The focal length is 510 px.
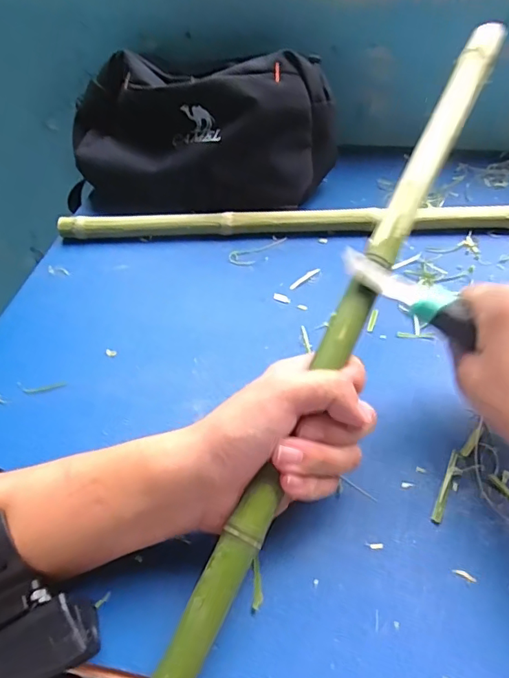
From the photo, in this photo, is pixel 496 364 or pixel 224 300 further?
pixel 224 300

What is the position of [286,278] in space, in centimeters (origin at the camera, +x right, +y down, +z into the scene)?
(3.0, -5.6, 47.5)

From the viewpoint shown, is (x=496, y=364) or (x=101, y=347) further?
(x=101, y=347)

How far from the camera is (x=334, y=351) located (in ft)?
1.006

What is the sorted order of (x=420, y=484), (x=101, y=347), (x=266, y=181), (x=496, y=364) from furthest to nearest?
(x=266, y=181) > (x=101, y=347) > (x=420, y=484) > (x=496, y=364)

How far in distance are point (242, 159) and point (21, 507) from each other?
1.236 ft

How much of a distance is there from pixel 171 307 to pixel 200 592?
0.835ft

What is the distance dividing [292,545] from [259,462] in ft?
0.220

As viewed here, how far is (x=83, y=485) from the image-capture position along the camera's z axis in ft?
0.855

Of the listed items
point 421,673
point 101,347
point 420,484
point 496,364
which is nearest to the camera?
point 421,673

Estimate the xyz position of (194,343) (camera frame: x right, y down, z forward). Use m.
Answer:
(-0.049, 0.004, 0.421)

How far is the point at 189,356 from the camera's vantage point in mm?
412

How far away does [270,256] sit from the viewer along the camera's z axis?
0.498 meters

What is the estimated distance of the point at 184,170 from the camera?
1.710ft

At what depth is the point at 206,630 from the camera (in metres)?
0.248

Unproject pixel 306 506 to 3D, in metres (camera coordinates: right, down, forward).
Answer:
(0.033, 0.105, 0.314)

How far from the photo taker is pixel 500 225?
496mm

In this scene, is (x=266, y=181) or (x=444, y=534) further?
(x=266, y=181)

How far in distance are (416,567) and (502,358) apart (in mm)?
129

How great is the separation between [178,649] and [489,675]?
0.517 ft

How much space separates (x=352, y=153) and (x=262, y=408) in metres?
0.464

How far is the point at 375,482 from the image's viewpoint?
326 millimetres

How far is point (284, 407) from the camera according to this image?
265 mm
